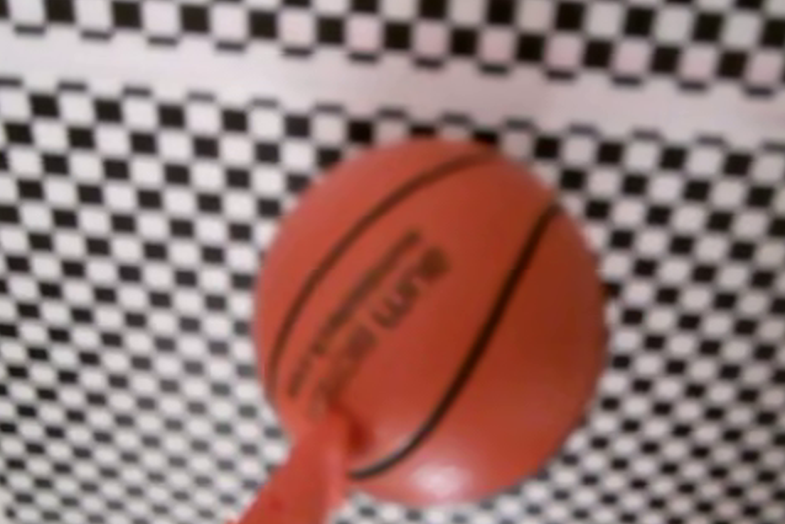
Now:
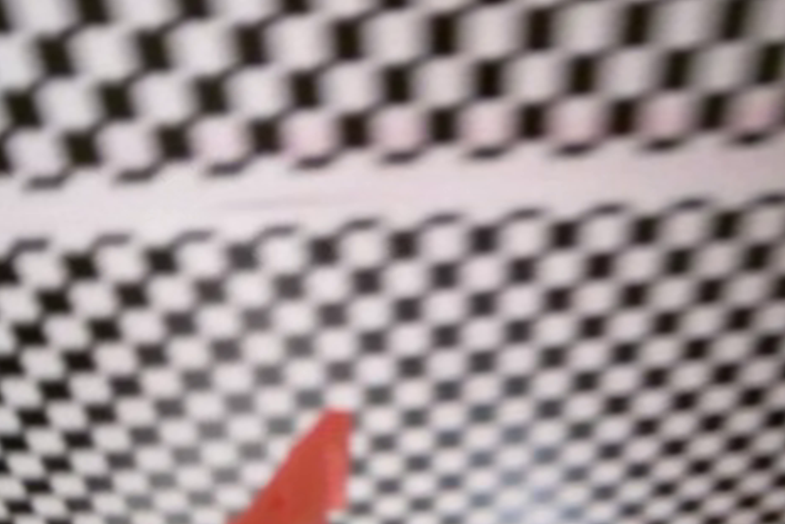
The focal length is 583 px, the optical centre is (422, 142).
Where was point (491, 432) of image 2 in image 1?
hidden
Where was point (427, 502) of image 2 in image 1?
hidden
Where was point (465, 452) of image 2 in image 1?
hidden
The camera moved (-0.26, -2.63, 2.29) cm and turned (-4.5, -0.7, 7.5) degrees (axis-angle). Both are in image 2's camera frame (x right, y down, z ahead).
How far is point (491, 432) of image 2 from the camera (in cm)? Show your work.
In image 1: hidden, so can't triangulate
Depth by eye ≈ 13.5 cm
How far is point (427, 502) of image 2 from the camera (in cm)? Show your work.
In image 1: hidden, so can't triangulate
Depth by eye ≈ 14.7 cm
